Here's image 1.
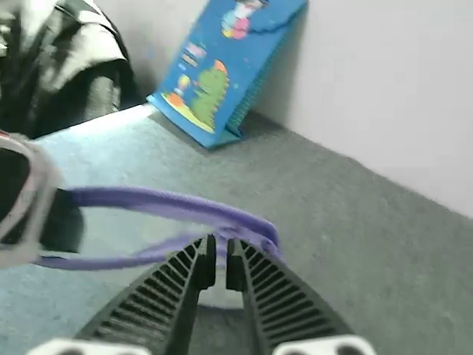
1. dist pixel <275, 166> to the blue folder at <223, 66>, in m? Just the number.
0.174
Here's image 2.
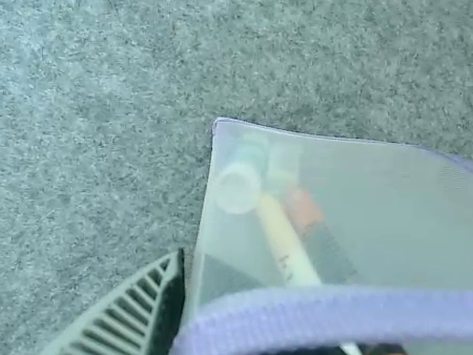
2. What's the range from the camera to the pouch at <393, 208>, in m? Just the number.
0.282
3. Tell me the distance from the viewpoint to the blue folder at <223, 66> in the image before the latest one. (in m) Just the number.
0.523
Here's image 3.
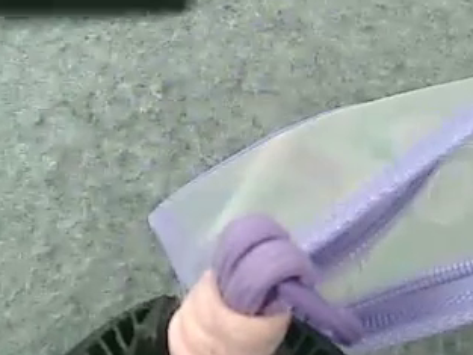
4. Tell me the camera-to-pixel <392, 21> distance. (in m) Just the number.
0.379
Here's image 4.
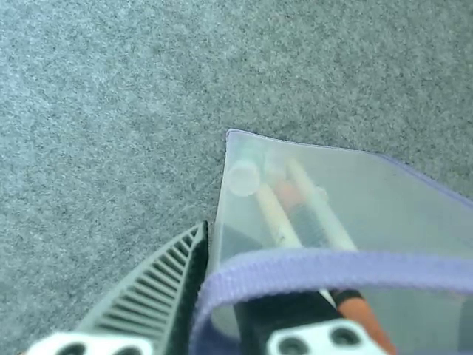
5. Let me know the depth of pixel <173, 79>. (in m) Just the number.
0.270
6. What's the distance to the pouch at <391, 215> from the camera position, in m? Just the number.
0.281
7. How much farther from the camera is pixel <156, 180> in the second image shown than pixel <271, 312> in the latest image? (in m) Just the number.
0.181
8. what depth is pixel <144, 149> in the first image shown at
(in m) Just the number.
0.532
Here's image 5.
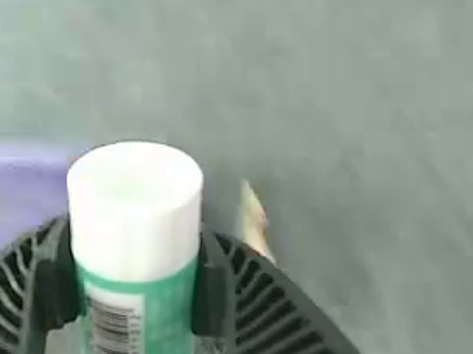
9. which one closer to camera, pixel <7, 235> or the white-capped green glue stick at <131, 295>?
white-capped green glue stick at <131, 295>
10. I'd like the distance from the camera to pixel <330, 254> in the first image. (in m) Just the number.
0.379
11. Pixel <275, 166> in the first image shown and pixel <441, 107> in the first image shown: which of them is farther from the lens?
pixel <275, 166> in the first image shown
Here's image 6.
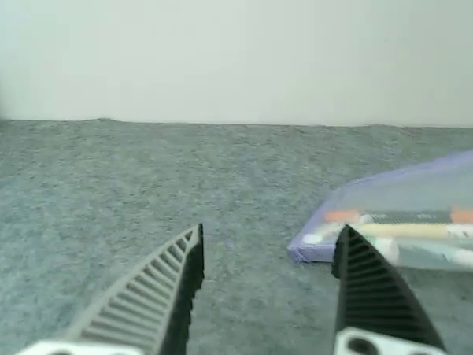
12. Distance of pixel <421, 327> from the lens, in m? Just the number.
0.079
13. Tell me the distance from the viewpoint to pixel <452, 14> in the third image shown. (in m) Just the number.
0.379
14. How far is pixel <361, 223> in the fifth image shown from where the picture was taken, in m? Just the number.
0.372
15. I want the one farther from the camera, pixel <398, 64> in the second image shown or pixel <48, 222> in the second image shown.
pixel <398, 64> in the second image shown
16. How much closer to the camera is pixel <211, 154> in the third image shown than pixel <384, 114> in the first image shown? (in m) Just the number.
0.102
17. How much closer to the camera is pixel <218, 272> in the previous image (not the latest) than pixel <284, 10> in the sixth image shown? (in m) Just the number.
0.323
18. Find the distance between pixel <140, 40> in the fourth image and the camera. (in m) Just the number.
0.266
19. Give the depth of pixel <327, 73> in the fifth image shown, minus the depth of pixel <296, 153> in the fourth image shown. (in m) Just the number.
0.130
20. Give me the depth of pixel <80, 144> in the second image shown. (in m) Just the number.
0.260
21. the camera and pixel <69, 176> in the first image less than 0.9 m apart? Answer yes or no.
yes
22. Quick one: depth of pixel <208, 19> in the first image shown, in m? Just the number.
0.554
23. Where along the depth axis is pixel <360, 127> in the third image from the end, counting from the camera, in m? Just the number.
0.306
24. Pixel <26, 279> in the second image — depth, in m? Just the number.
0.248
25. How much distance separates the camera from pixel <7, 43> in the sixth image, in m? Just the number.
0.405
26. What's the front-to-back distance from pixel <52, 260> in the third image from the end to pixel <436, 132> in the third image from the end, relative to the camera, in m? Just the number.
0.081
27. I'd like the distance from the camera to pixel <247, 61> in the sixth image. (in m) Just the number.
0.473
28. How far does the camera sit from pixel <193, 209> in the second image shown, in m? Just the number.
0.272
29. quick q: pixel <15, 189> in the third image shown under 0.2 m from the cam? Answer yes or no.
no
